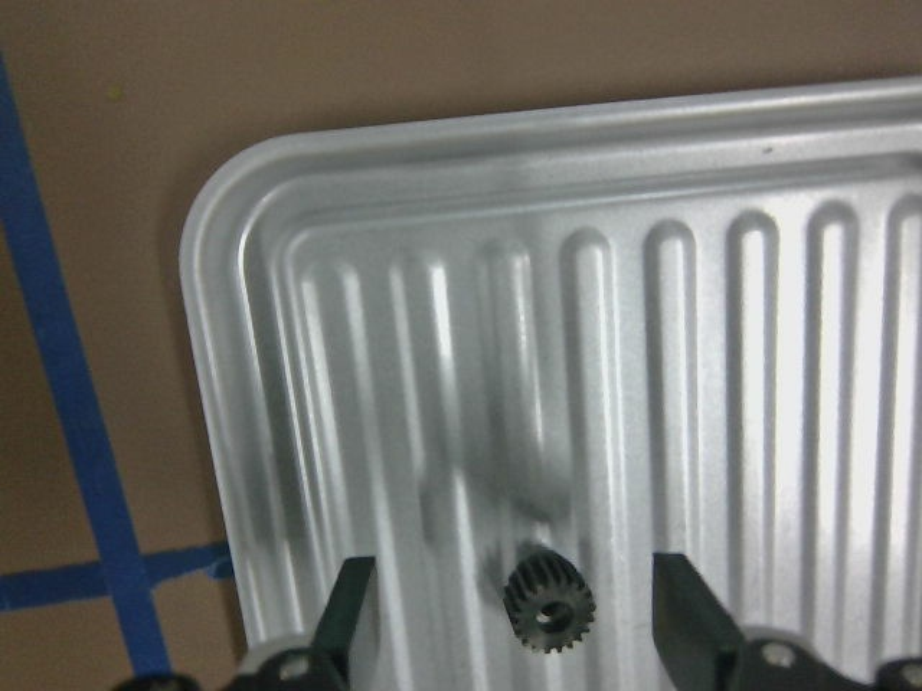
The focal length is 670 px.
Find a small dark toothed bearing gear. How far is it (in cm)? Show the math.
Location: (549, 603)
Opposite edges: (521, 561), (573, 644)
Apparent size = √((573 − 521)² + (644 − 561)²) = 98 px
True size ≈ 2.4 cm
Depth = focal length × true size / apparent size = 670 × 2.4 / 98 = 16.4 cm
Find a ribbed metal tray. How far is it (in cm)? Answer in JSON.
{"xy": [607, 334], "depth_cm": 16.6}
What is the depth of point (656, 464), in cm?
17.4
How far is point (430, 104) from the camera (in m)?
0.152
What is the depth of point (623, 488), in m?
0.175
